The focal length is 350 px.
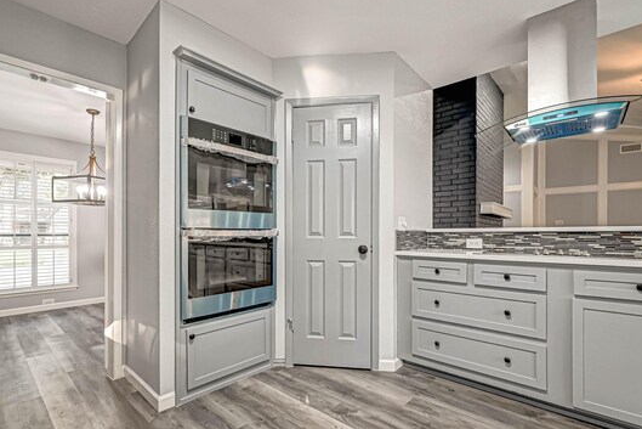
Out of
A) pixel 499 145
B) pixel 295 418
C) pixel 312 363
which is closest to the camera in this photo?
pixel 295 418

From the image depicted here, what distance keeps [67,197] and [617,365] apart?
6547 millimetres

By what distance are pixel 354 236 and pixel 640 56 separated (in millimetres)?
2876

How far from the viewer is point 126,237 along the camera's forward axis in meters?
2.64

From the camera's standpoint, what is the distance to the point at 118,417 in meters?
2.12

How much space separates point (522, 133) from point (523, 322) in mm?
1305

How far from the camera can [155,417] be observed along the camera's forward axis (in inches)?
83.6

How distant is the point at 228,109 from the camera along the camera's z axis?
2.59 m

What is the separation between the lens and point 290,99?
2.96 meters

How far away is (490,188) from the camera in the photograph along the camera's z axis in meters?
3.87

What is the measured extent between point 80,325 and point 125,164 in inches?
106

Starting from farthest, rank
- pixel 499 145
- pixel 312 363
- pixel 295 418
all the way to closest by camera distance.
pixel 499 145
pixel 312 363
pixel 295 418

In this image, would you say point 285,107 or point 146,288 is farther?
point 285,107

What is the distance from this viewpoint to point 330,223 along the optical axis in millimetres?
2932

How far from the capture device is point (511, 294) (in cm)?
240

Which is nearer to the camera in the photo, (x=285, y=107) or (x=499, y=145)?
(x=285, y=107)

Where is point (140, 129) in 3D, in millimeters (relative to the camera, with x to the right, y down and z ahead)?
(-1308, -615, 2461)

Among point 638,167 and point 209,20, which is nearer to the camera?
point 209,20

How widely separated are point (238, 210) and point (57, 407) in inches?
66.9

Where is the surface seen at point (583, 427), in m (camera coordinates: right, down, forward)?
(1.51, 1.22, 2.11)

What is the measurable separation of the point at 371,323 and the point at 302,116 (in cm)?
181

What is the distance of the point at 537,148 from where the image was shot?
3.66 m

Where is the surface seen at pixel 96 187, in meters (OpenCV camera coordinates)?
(-2.51, -0.30, 3.81)
